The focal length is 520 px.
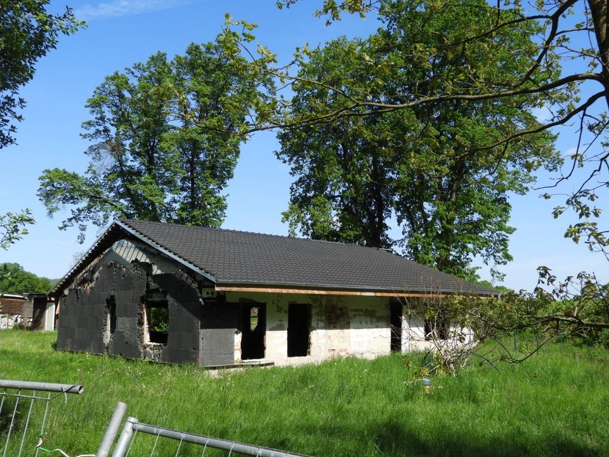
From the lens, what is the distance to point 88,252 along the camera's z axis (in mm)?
19062

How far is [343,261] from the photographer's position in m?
21.5

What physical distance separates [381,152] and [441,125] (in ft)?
78.0

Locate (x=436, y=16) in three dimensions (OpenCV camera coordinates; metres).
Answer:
(5.74, -9.21, 22.53)

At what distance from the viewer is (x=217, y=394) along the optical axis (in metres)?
9.95

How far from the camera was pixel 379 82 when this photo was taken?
5.93m

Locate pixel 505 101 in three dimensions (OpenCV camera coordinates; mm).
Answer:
(2898, -1821, 7465)

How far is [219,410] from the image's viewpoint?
857cm

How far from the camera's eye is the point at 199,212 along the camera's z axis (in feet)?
108

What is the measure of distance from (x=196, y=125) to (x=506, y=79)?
12.3 feet

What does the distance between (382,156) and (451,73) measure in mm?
1471

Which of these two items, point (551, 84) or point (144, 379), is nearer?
point (551, 84)

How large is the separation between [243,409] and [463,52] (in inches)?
263

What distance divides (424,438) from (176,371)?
7.31m

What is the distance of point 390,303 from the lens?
64.6 feet

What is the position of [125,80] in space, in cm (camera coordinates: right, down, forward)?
(-1132, -936, 3278)

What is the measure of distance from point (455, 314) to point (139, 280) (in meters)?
13.3

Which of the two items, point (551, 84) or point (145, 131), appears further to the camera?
point (145, 131)

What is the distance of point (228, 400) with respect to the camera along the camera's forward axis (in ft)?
31.2

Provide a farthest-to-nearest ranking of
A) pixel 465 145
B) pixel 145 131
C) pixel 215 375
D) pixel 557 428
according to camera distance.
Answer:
pixel 145 131, pixel 215 375, pixel 557 428, pixel 465 145

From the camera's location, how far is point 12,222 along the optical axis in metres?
8.70

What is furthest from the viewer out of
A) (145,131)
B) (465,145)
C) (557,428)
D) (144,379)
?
(145,131)

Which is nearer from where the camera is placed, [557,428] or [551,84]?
[551,84]
